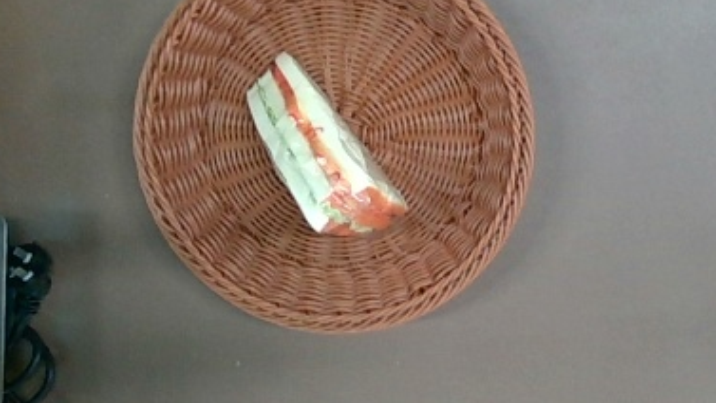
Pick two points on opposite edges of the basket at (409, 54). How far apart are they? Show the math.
Actual size ~ 29.1 cm
Edge pixels: (135, 133), (532, 133)
Apparent size = 532 - 135 = 397 px
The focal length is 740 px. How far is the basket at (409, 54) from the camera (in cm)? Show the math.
Depth = focal length * actual size / apparent size = 740 * 29.1 / 397 = 54.2 cm
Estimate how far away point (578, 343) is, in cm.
62.7
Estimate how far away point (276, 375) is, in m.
0.62
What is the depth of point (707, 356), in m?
0.63
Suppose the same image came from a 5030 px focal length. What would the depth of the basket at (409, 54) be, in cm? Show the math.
Depth = focal length * actual size / apparent size = 5030 * 29.1 / 397 = 368.7 cm
